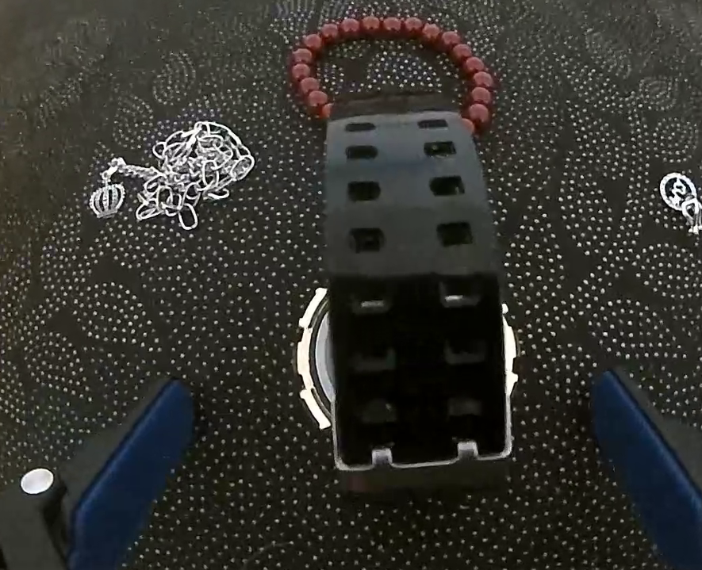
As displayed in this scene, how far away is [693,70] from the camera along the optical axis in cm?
14.7

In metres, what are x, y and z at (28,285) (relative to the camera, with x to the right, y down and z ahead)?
(-0.106, 0.003, 0.135)

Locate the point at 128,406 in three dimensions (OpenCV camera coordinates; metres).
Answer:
(-0.060, 0.034, 0.119)

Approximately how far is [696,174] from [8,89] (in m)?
0.288

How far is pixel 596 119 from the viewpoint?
140mm

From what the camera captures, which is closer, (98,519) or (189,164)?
(98,519)

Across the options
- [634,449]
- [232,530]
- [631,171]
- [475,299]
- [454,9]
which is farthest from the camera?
[454,9]

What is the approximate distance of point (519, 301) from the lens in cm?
12.1

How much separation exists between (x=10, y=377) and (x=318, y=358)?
0.100 m

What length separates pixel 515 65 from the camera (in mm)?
151

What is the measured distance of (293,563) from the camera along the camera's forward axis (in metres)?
0.102

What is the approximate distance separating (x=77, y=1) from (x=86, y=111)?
98 millimetres

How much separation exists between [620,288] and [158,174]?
141 mm

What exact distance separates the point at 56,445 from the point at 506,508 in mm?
121

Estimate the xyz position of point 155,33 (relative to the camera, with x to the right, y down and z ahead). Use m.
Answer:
(-0.085, -0.103, 0.174)

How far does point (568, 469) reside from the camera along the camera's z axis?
0.342 ft

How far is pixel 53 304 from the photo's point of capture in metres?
0.132

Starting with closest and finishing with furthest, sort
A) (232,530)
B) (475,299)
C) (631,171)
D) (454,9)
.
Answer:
(475,299)
(232,530)
(631,171)
(454,9)

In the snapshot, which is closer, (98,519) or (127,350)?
(98,519)

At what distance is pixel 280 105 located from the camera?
15.1 cm

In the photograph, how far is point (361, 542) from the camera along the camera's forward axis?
103 mm

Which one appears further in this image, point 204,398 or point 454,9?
point 454,9
